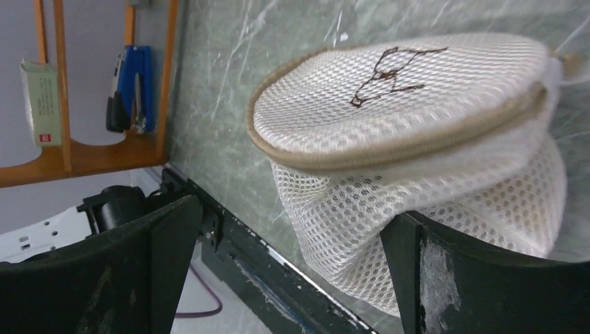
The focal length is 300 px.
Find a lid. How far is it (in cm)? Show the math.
Pixel: (361, 106)
Opposite edges: (246, 119), (539, 84)
Size in the image = √((539 - 246)² + (119 - 84)²) = 295 px
Physical size ≈ 13.9 cm
Depth = focal length · physical size / size in the image = 300 · 13.9 / 295 = 14.1 cm
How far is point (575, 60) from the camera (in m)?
0.170
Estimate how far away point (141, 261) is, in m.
0.095
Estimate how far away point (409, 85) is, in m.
0.146
